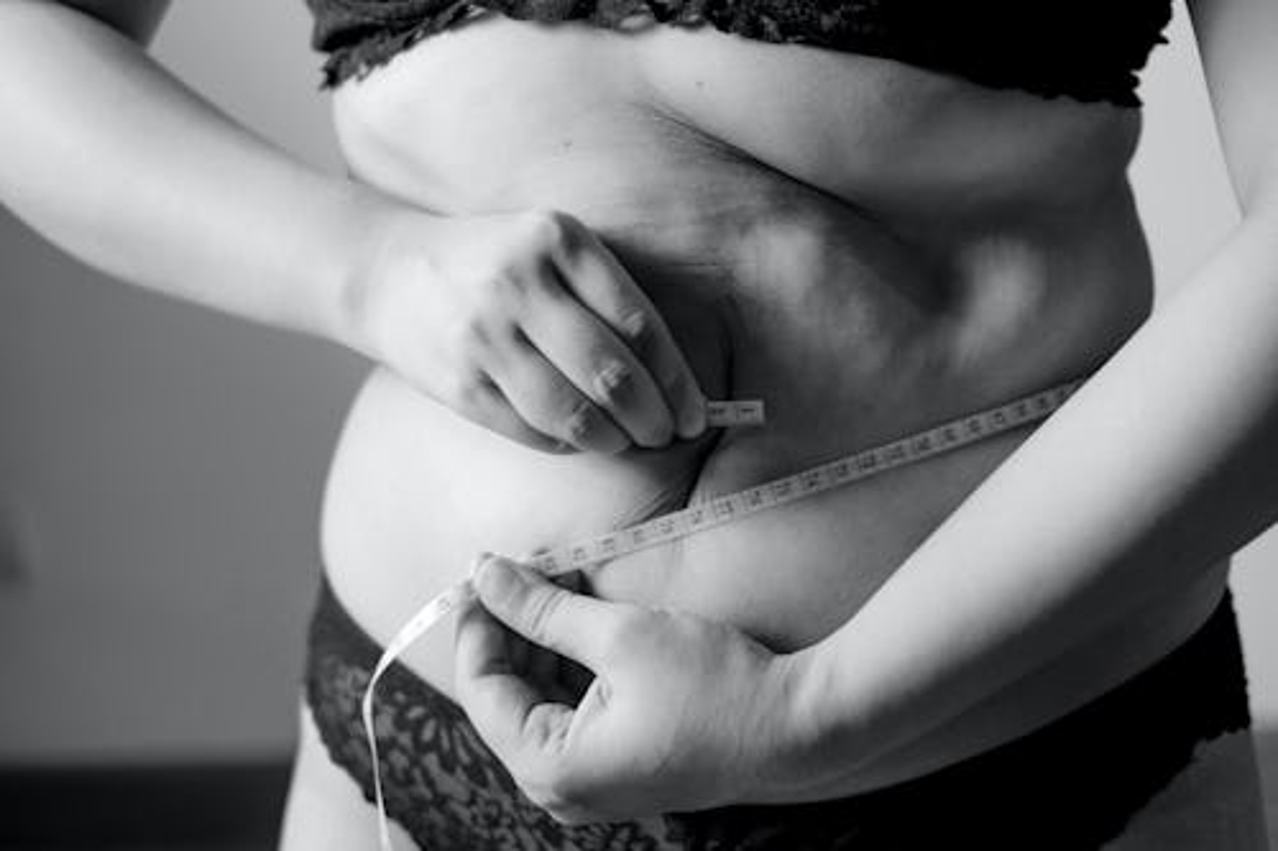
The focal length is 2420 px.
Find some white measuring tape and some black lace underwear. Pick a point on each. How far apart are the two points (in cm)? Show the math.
White measuring tape: pixel (719, 514), depth ≈ 90.2 cm
Black lace underwear: pixel (913, 813), depth ≈ 91.6 cm
Gap in the image plane ≈ 13.6 cm
Depth gap = 91.6 - 90.2 = 1.4 cm
Straight-line distance = sqrt(gap in the image plane^2 + depth gap^2) = sqrt(13.6^2 + 1.4^2) = 13.7 cm
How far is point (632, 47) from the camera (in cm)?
90.2
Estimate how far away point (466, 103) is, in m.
0.92
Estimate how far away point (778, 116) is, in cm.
88.6
